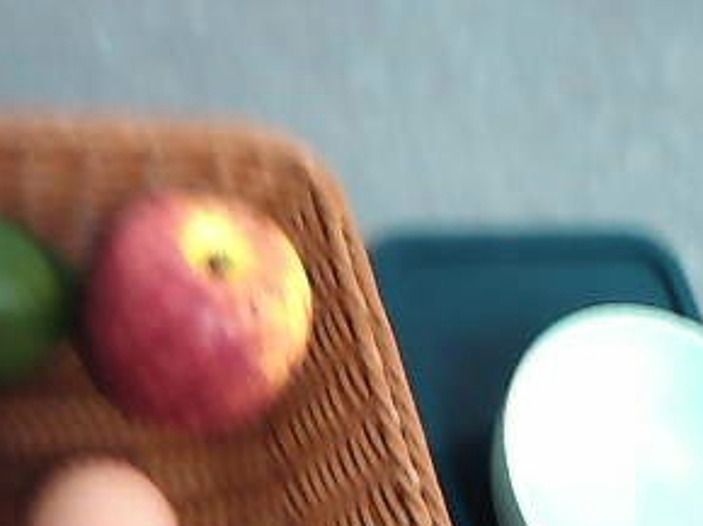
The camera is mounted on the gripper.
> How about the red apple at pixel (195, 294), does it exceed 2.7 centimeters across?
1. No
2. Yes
2
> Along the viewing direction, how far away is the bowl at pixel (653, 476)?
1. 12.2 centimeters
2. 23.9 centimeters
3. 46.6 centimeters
3
